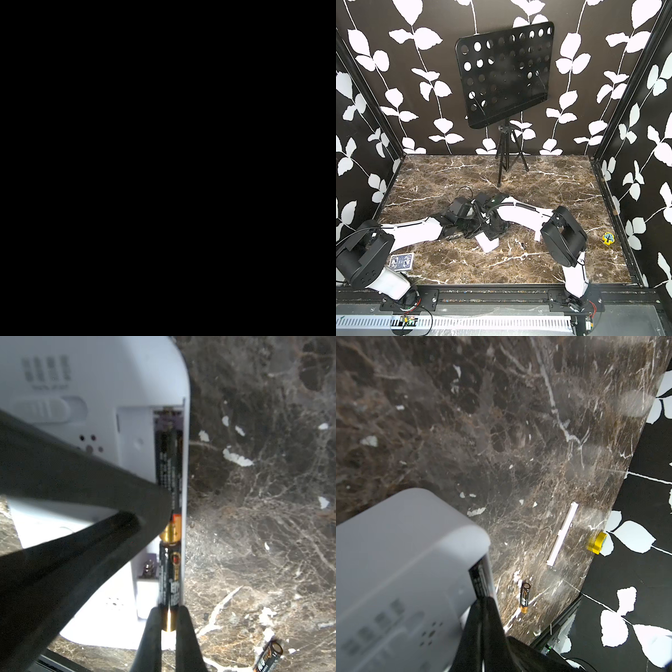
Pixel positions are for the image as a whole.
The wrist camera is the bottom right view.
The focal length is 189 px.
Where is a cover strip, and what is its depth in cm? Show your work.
Position in the image: (563, 536)
Endpoints: (548, 565), (576, 503)
Size in the image = sqrt((576 - 548)^2 + (565 - 503)^2) = 68 px
Real size ≈ 9.8 cm
Distance = focal length * real size / size in the image = 189 * 9.8 / 68 = 27.2 cm
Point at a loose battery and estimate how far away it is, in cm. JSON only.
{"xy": [525, 598], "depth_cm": 24.0}
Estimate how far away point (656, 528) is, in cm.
52.7
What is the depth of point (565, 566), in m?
0.365
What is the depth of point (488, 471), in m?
0.133
